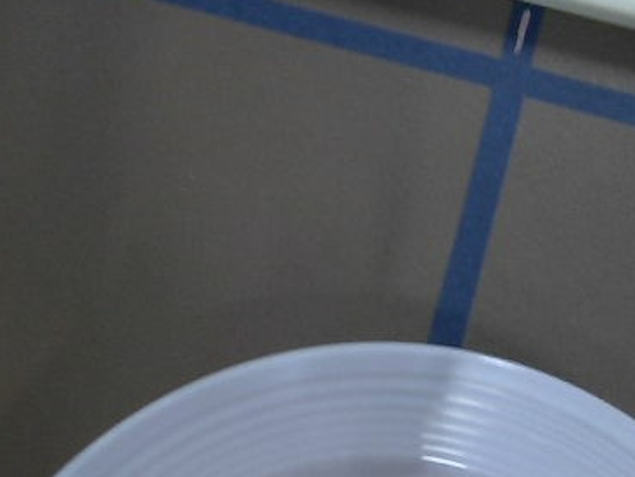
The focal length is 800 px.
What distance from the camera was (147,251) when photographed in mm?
233

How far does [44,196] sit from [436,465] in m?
0.135

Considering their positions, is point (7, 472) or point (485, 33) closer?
point (7, 472)

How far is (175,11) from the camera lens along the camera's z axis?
0.251 metres

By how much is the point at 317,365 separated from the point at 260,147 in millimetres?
78

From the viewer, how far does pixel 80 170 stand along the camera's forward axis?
0.237 meters

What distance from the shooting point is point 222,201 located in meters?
0.239

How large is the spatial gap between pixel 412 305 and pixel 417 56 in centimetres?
7.7

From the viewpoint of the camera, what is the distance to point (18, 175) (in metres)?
0.235

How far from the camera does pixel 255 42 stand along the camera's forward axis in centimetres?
25.1

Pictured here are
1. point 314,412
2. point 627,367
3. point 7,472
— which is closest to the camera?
point 314,412

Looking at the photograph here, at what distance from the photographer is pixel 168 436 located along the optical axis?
0.615 feet

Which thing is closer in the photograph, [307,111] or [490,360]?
[490,360]

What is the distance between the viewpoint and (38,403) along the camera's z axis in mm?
221

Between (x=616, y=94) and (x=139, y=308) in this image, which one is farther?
(x=616, y=94)

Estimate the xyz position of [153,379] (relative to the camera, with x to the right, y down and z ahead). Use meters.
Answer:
(-0.047, 0.040, 0.225)

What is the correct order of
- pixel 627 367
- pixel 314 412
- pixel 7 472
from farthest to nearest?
pixel 627 367
pixel 7 472
pixel 314 412

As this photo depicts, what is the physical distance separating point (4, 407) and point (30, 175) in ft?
0.224

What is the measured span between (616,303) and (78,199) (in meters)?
0.162

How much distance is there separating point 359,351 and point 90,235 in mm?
90

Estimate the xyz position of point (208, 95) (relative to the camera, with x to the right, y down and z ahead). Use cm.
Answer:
(-3.3, -4.3, 24.6)

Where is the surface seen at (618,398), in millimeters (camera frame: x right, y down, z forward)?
(87, 46, 237)

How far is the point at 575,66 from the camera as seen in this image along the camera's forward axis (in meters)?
0.258
